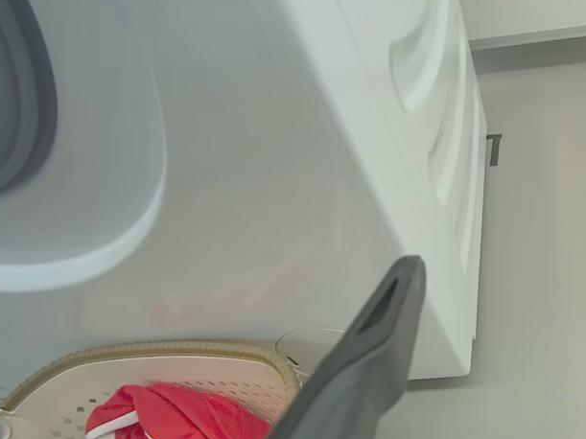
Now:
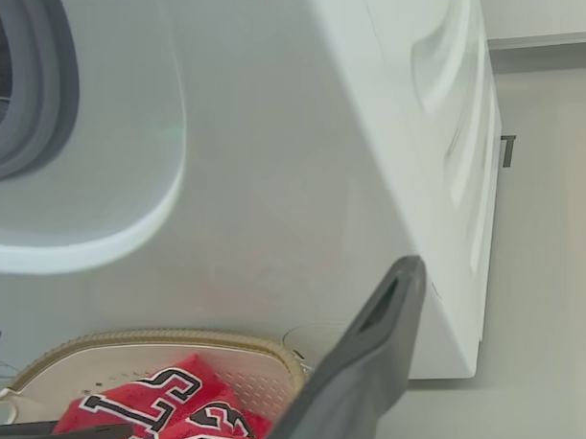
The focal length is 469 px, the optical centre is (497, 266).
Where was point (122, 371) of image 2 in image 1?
[115, 386]
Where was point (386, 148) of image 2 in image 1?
[367, 150]
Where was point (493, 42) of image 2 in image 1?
[475, 42]
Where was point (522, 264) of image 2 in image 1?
[512, 261]
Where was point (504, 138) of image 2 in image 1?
[490, 137]
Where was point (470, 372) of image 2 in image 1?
[464, 370]
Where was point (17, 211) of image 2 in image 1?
[0, 230]
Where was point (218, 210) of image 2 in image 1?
[202, 219]
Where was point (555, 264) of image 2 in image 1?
[545, 259]
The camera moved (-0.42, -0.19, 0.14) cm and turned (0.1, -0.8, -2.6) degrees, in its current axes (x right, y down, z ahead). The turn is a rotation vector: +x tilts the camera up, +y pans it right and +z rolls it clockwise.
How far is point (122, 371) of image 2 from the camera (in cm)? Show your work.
Match in image 1: (115, 386)
Lens distortion: too large to triangulate
Depth by eye ≈ 40.0 cm
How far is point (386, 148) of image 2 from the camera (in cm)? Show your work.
Match in image 1: (367, 150)
Lens distortion: small
Corrected for the turn = (367, 150) rotated by (-0.1, 0.8, 2.6) degrees = (379, 146)
Shift in x = 379 − 386 = -7 px, too small to triangulate
Depth by eye ≈ 26.8 cm
